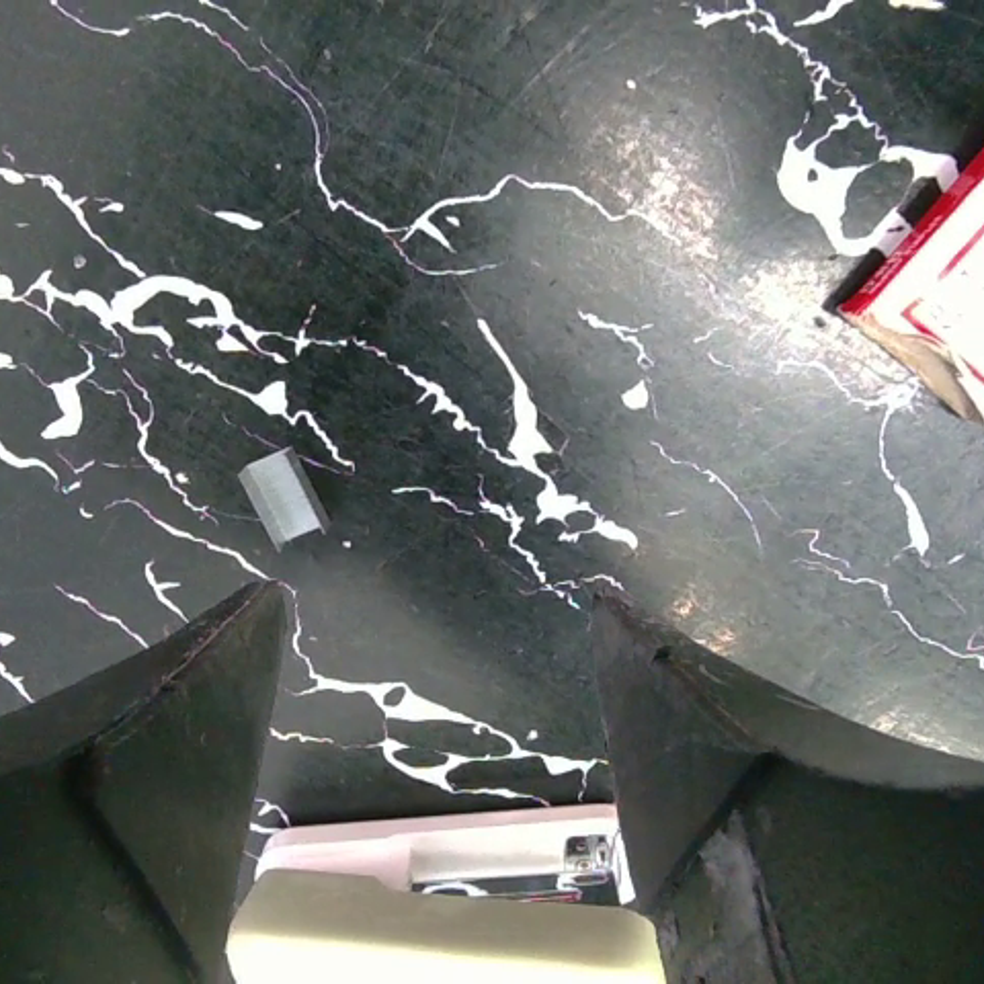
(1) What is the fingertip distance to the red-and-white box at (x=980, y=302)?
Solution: 12.5 centimetres
